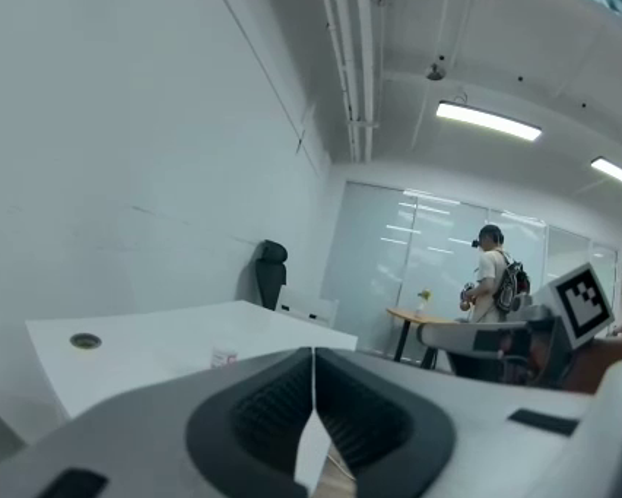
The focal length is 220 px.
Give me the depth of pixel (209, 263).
1.18 metres.
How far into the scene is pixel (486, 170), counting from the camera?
2.64 metres.
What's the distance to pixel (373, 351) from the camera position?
2.80 metres.
